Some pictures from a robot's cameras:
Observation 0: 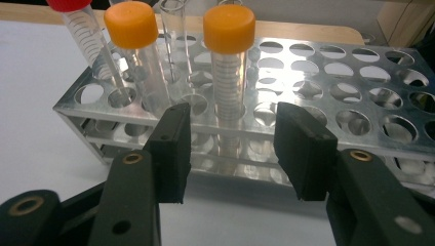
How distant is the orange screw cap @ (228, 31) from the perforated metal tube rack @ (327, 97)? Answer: roughly 8.6 cm
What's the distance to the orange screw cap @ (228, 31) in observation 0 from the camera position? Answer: Approximately 8.3 cm.
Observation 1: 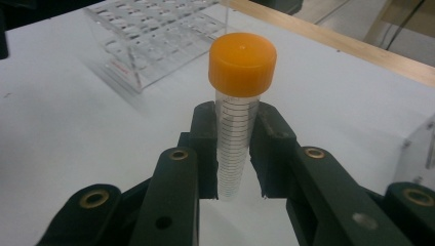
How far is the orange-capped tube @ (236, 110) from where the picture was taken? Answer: Maybe 7.9 cm.
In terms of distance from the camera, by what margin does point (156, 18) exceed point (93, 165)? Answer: Point (156, 18) is 4.0 cm farther back.
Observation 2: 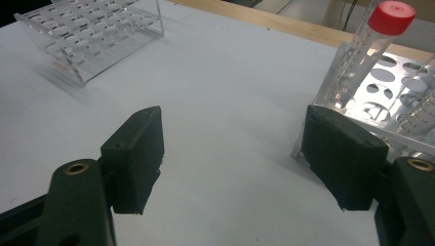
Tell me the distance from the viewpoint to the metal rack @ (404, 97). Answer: Roughly 16.5 cm.
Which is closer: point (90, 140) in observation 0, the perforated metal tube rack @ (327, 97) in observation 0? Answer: That's the perforated metal tube rack @ (327, 97) in observation 0.
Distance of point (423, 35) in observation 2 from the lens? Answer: 166.1 cm or so.
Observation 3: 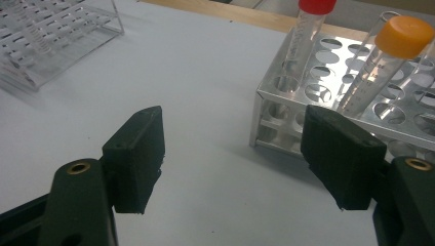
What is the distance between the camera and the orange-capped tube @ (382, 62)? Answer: Looks like 11.6 cm.
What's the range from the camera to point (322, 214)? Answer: The depth is 17.6 cm.
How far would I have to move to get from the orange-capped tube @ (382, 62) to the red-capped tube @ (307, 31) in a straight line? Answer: They're about 4.9 cm apart.
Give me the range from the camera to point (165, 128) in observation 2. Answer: Roughly 24.3 cm.
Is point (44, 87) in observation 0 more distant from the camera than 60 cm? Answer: Nope
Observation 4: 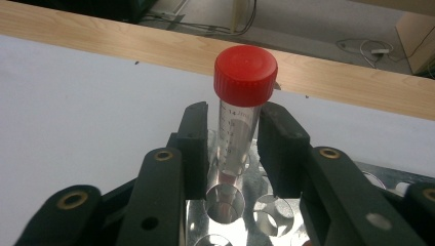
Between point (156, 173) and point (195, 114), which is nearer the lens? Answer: Looks like point (156, 173).
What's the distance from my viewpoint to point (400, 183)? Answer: I'd say 18.5 cm.
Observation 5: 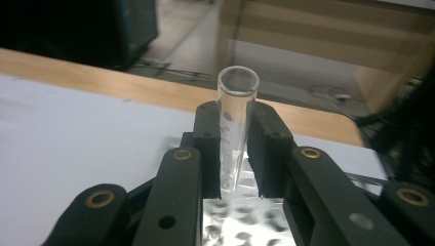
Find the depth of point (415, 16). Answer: Depth: 112.0 cm.
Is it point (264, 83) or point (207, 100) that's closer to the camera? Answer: I'd say point (207, 100).
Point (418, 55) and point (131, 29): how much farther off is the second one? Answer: Point (131, 29) is farther by 28.7 cm.
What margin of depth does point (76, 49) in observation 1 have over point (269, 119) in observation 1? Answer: 22.9 cm behind.
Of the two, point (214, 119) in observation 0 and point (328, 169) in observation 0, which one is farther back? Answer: Point (214, 119) in observation 0 lies farther out.
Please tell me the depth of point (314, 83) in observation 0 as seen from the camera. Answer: The depth is 14.6 cm.
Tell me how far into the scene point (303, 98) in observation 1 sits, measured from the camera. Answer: Around 26.9 cm.
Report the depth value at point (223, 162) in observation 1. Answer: Estimated at 10.2 cm.
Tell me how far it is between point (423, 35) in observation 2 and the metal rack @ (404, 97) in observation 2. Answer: I get 214.5 cm.
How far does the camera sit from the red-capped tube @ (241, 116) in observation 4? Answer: Approximately 7.3 cm.
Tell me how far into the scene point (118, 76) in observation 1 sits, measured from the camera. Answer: 28.2 cm, roughly.
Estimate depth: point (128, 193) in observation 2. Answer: Maybe 7.1 cm.
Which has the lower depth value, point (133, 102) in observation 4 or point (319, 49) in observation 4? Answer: That would be point (133, 102) in observation 4.
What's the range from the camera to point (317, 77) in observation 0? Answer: Estimated at 15.0 cm.
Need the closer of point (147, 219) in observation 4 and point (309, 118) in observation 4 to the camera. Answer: Closer: point (147, 219) in observation 4
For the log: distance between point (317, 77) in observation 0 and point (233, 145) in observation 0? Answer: Around 7.4 cm, point to point.
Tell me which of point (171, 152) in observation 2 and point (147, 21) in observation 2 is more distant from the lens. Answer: Point (147, 21) in observation 2, it's more distant.
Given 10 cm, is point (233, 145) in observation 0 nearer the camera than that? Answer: Nope
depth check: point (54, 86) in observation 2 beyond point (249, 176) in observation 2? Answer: Yep
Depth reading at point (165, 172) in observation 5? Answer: Looks like 6.5 cm.
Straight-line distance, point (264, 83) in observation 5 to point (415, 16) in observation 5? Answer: The distance is about 90.5 cm.
